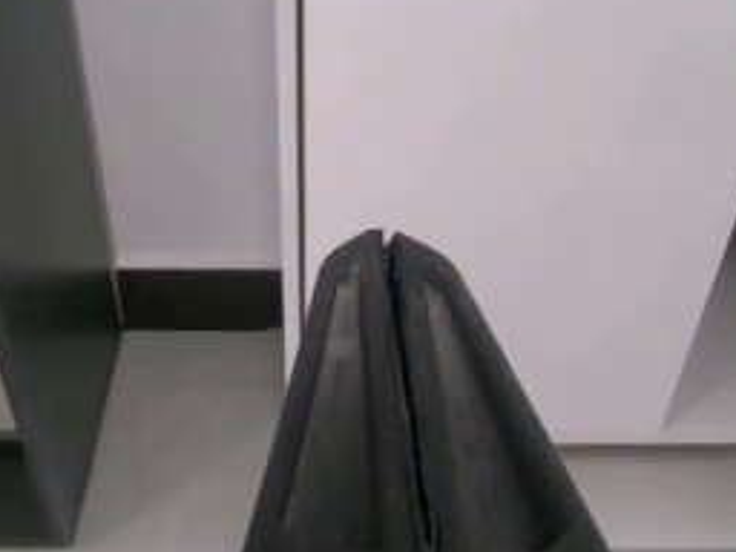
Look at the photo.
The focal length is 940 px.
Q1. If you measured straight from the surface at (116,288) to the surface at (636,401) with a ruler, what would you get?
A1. Around 17.6 in.

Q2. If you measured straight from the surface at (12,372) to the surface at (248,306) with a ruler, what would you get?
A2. Around 12.0 in.

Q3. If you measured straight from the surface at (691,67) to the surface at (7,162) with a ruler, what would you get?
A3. Around 14.0 in.

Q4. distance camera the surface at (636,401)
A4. The depth is 22.7 in.

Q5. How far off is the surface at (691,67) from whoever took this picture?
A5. About 17.2 in from the camera.

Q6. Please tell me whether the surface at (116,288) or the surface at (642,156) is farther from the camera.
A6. The surface at (116,288) is further away.

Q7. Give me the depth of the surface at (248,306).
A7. Close to 32.7 in.

